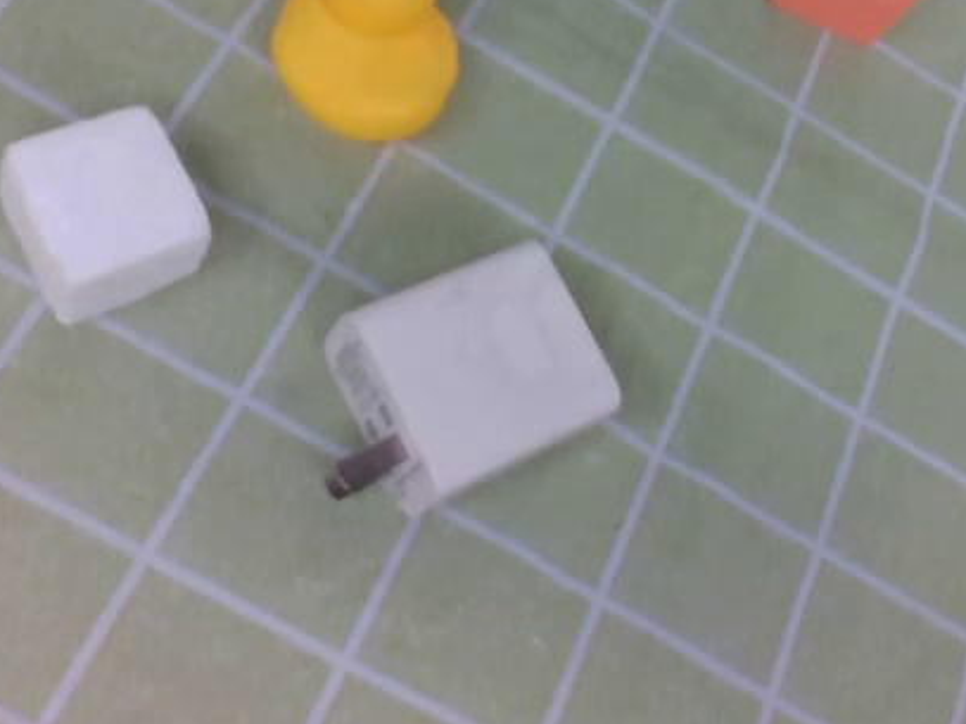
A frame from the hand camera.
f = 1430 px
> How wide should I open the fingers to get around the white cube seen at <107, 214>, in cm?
roughly 3.7 cm
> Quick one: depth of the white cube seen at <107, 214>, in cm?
Its depth is about 30.5 cm.
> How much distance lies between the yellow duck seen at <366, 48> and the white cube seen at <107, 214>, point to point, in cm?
It's about 7.8 cm.
